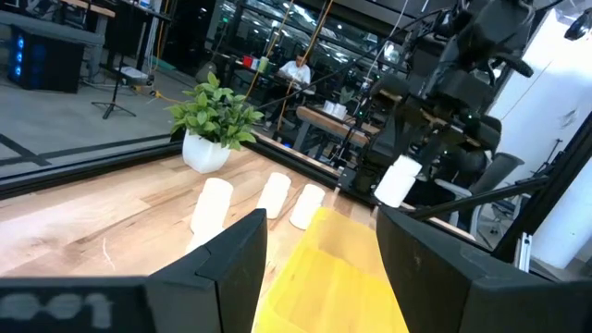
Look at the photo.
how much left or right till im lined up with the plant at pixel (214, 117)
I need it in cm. Left: 15.6 centimeters
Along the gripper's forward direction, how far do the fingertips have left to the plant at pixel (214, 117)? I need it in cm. 41.6 centimeters
